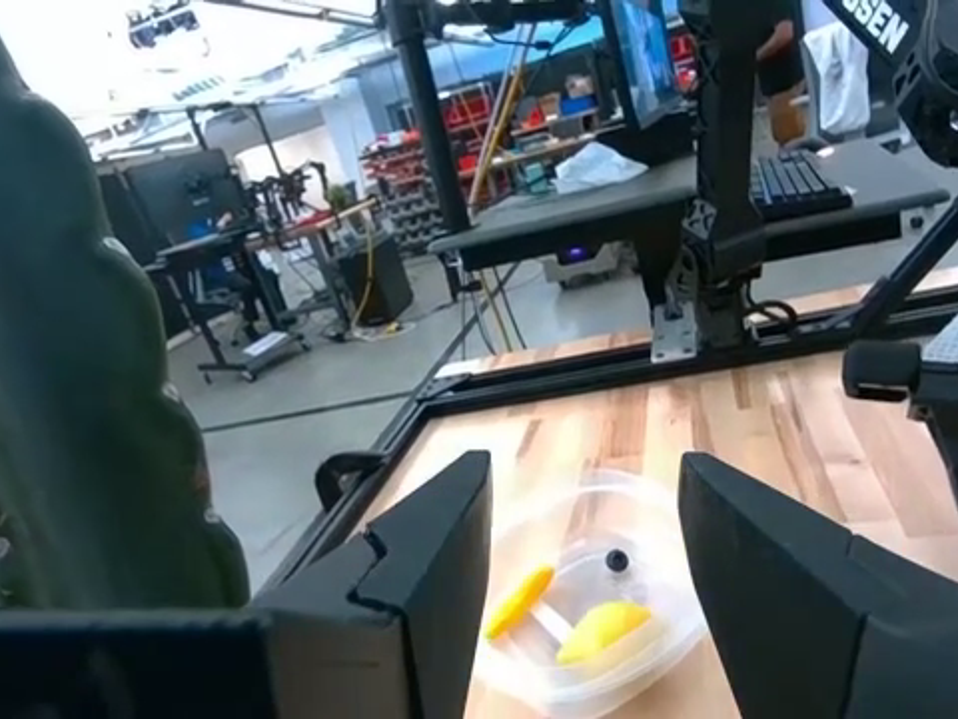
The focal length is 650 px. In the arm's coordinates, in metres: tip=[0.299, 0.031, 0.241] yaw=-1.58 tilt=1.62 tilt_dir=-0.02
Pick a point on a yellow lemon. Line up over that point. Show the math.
Yellow lemon: at (613, 618)
Going straight down, the gripper lands: below the image
Offset right in the image ≈ -0.013 m
Offset up in the image ≈ 0.201 m
Image right, in the arm's axes = (cos(yaw), sin(yaw)) = (cos(-1.58), sin(-1.58)) = (-0.009, -1.000)
Image up, in the arm's axes = (-sin(yaw), cos(yaw)) = (1.000, -0.009)
Move = offset right × image right + offset up × image up = -0.013 × (-0.009, -1.000) + 0.201 × (1.000, -0.009) = (0.201, 0.011) m
Goal = tip + move = (0.299, 0.031) + (0.201, 0.011) = (0.500, 0.042) m
Distance to move = √(0.201² + 0.011²) = 0.201 m
Lined up before the move (within 0.02 m)? 0.201 ≥ 0.02, so no
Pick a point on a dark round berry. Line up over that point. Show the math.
Dark round berry: at (617, 560)
Going straight down, the gripper lands: below the image
Offset right in the image ≈ -0.005 m
Offset up in the image ≈ 0.292 m
Image right, in the arm's axes = (cos(yaw), sin(yaw)) = (cos(-1.58), sin(-1.58)) = (-0.009, -1.000)
Image up, in the arm's axes = (-sin(yaw), cos(yaw)) = (1.000, -0.009)
Move = offset right × image right + offset up × image up = -0.005 × (-0.009, -1.000) + 0.292 × (1.000, -0.009) = (0.292, 0.002) m
Goal = tip + move = (0.299, 0.031) + (0.292, 0.002) = (0.591, 0.033) m
Distance to move = √(0.292² + 0.002²) = 0.292 m
Lined up before the move (within 0.02 m)? 0.292 ≥ 0.02, so no
